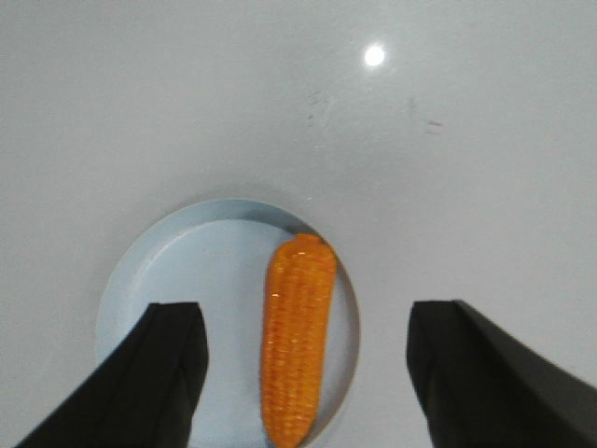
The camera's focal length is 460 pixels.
Operator: Which has the larger distance to the camera, the spot at [450, 385] or the spot at [62, 201]?
Robot: spot at [62, 201]
Operator: Give me the direct distance from the spot at [450, 385] to the spot at [172, 326]. Use metres. A rough figure will do.
Robot: 0.06
Operator: how far the spot at [365, 149] from the spot at [137, 79]
Use metres. A rough figure will do.
Robot: 0.18
Operator: Could you estimate how far the spot at [172, 326] is from the camera in metres? A rough figure will do.
Robot: 0.10
